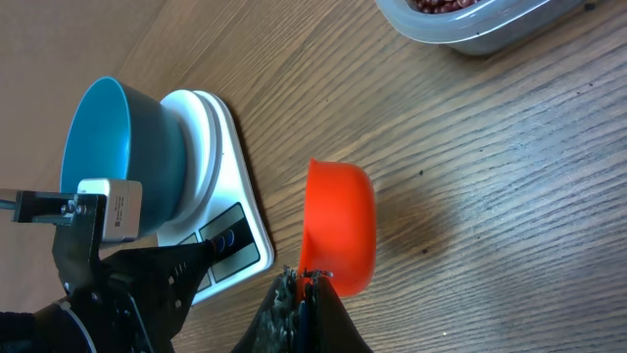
Query: From where this photo was taken, how far away is the white scale at pixel column 220, row 127? Tell me briefly.
Result: 313 mm.
Query: Are the camera and point column 341, row 56 separated by more than 160 mm?
Result: yes
Query: For this image, is the camera closer to point column 527, row 241 or not, when compared with point column 188, row 182?
Result: yes
Query: What's the z-distance of point column 92, row 117 from the camera? Tell me briefly.
Result: 344 mm, roughly.
Query: depth from camera for point column 536, row 75
Answer in a sentence.
Result: It's 179 mm away.
Query: Need the farther of point column 512, row 101 and point column 334, row 322 from the camera. Answer in a sentence.
Result: Point column 512, row 101, it's more distant.
Query: How far would I have to move to get from the white scale at pixel column 220, row 127 to point column 334, row 322 in a straight line? Tell me briefly.
Result: About 276 mm.
